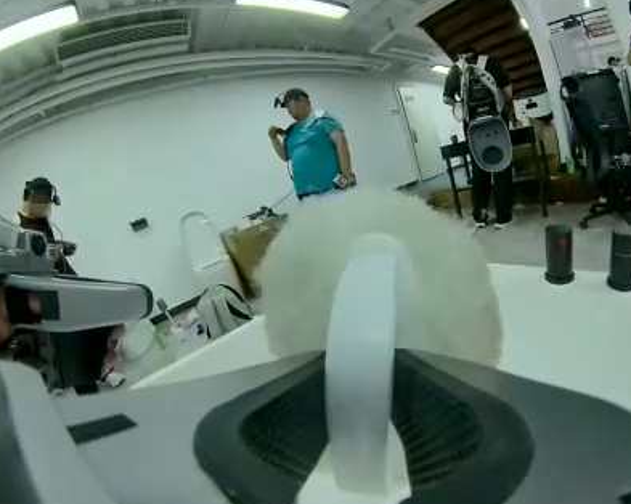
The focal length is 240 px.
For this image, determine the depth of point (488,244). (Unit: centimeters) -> Looks like 157.7 centimeters.
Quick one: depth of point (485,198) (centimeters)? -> 179.6 centimeters, roughly.
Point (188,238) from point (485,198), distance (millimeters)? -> It's about 2870 millimeters.
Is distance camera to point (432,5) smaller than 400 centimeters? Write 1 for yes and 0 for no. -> 1
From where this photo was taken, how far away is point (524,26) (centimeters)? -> Looks like 160.7 centimeters.
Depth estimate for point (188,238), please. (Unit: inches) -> The depth is 95.5 inches.
